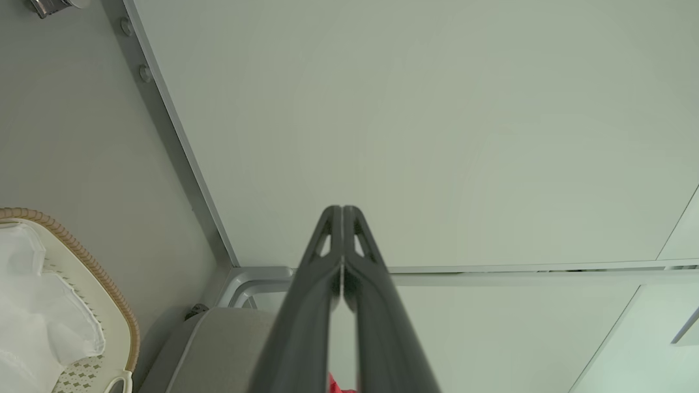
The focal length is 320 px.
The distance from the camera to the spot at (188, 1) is 0.60 m.
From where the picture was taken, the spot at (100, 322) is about 0.43 m away.
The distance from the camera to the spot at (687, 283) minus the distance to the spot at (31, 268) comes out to 0.46 m.
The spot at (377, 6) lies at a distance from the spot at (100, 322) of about 0.70 m.
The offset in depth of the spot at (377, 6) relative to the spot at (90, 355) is 0.17 m.
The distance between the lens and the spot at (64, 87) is 0.53 m.
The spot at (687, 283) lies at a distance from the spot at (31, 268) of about 1.38 m.
